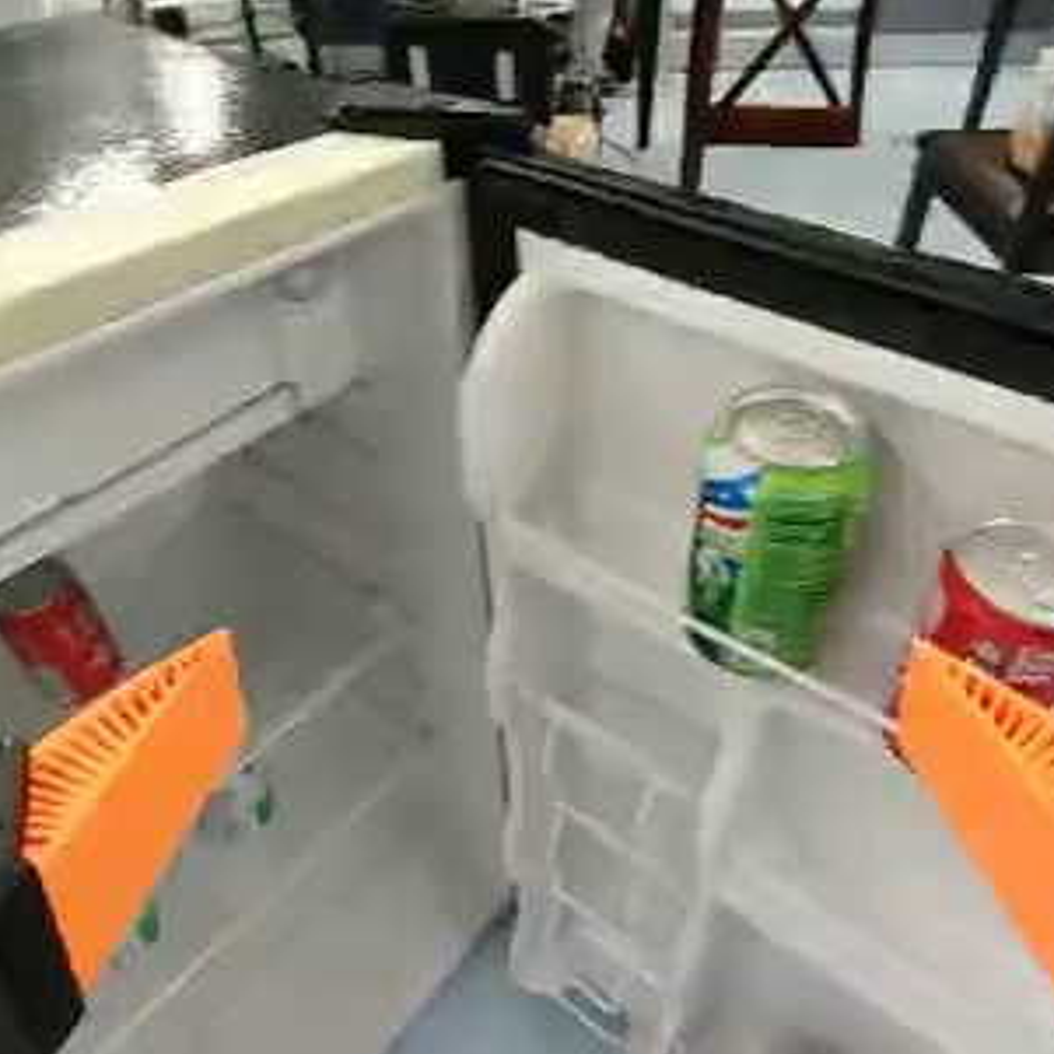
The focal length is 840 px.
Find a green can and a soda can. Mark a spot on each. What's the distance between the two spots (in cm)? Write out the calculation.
Green can: pixel (782, 453), depth ≈ 29.8 cm
Soda can: pixel (1031, 593), depth ≈ 28.6 cm
Offset across the image ≈ 9.6 cm
Depth offset = 29.8 − 28.6 = 1.2 cm
Total distance = √(offset across the image² + depth offset²) = √(9.6² + 1.2²) = 9.7 cm
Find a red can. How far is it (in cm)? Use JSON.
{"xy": [43, 611], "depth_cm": 55.8}
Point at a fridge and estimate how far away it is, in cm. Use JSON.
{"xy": [341, 400], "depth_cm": 55.8}
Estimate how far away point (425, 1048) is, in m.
0.79
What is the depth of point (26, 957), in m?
0.11
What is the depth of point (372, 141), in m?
0.38
